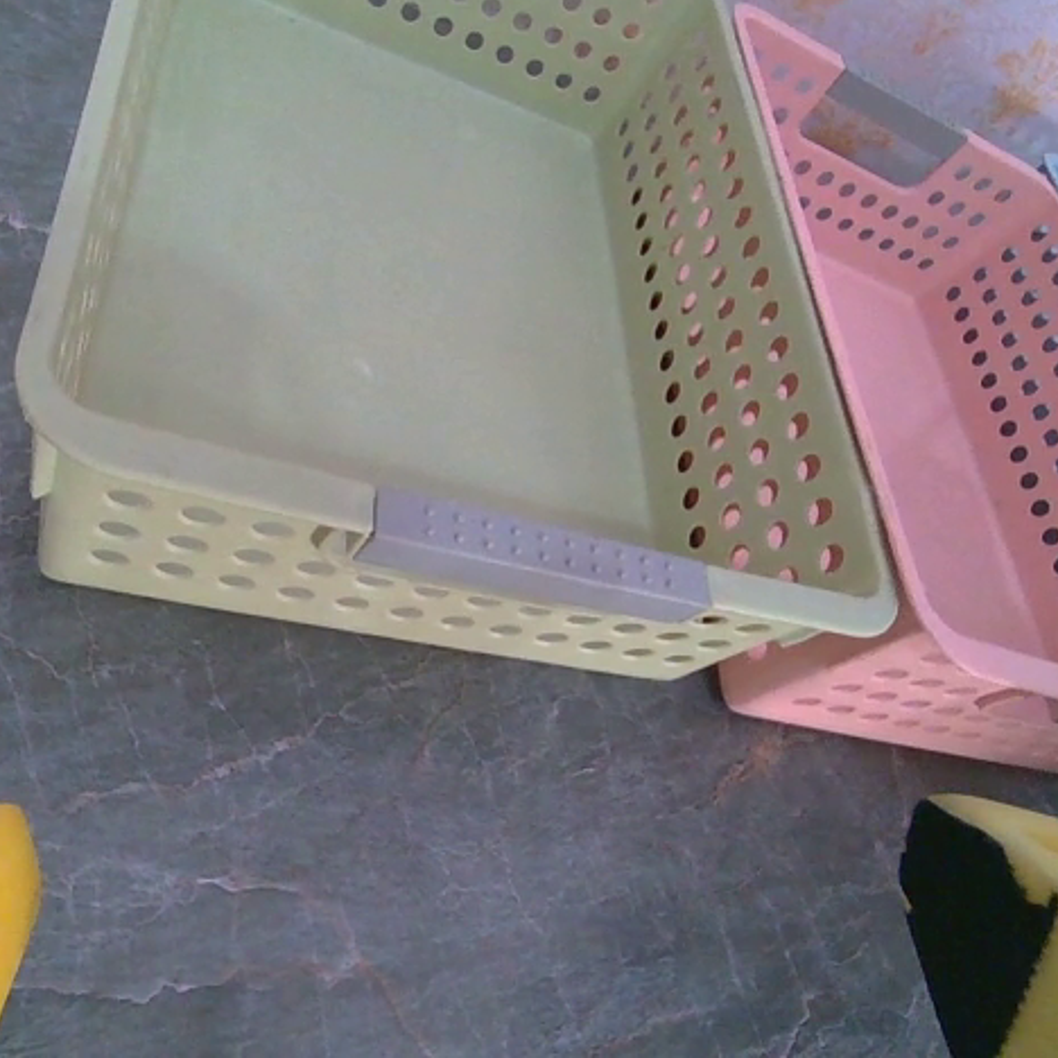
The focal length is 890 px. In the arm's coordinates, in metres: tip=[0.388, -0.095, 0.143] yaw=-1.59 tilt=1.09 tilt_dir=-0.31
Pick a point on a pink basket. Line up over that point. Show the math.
Pink basket: pixel (1022, 441)
Spot straight below the gripper: (184, 963)
Gap right in the image ≈ 0.348 m
Gap up in the image ≈ 0.232 m
Image right, in the arm's axes = (cos(yaw), sin(yaw)) = (cos(-1.59), sin(-1.59)) = (-0.019, -1.000)
Image up, in the arm's axes = (-sin(yaw), cos(yaw)) = (1.000, -0.019)
Move = gap right × image right + gap up × image up = 0.348 × (-0.019, -1.000) + 0.232 × (1.000, -0.019) = (0.225, -0.352) m
Target = tip + move = (0.388, -0.095) + (0.225, -0.352) = (0.613, -0.447) m
Length of the move = √(0.225² + (-0.352)²) = 0.418 m
Lined up to begin with (within 0.02 m)? 0.418 ≥ 0.02, so no
